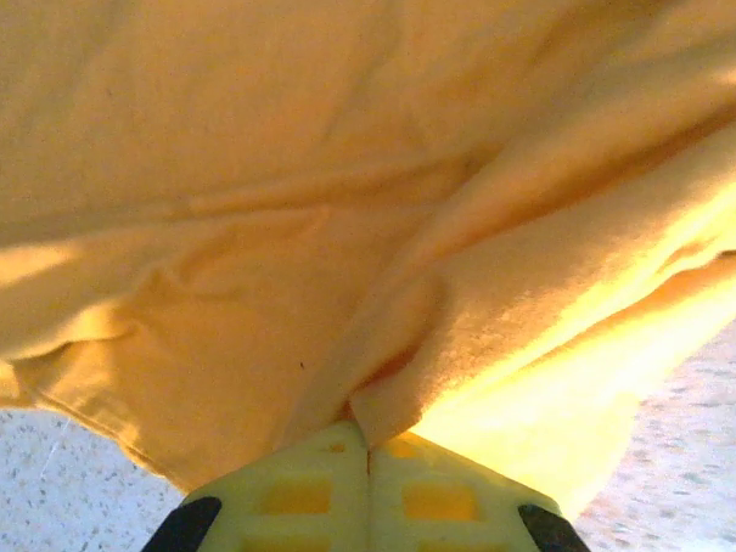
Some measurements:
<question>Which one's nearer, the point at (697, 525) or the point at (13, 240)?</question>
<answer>Of the point at (697, 525) and the point at (13, 240), the one in front from the camera's view is the point at (697, 525).</answer>
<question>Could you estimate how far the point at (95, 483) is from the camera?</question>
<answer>The image puts the point at (95, 483) at a depth of 21.8 centimetres.</answer>
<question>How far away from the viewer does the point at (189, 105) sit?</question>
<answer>Measured from the camera, the point at (189, 105) is 24.1 centimetres away.</answer>
